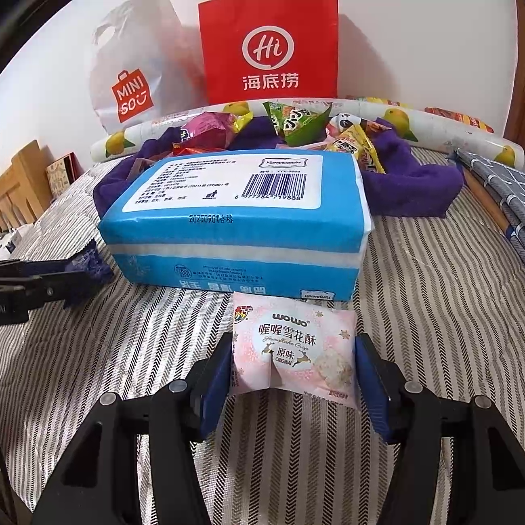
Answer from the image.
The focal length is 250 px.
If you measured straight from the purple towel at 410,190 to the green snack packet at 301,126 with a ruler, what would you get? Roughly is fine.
About 12 cm.
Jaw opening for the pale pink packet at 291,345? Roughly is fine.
About 5 cm.
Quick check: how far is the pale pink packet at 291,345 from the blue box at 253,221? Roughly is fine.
About 6 cm.
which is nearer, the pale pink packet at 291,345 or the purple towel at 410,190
The pale pink packet.
